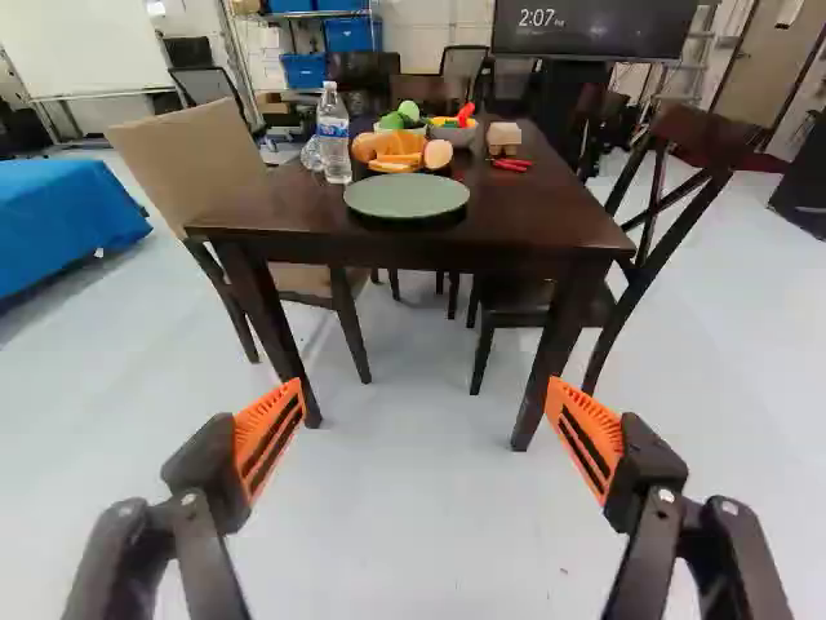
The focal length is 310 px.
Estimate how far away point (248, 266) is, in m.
0.59
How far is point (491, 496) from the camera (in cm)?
86.7
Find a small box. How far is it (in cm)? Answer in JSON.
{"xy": [305, 70], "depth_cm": 310.2}
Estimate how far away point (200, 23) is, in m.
3.23
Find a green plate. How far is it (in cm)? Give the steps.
Position in the image: (391, 196)
Edges: (345, 200), (469, 192)
Size in pixels = sqrt((469 - 345)^2 + (200 - 192)^2) = 124 px
True size: about 24.9 cm
Distance = focal length * true size / size in pixels = 310 * 24.9 / 124 = 62.2 cm
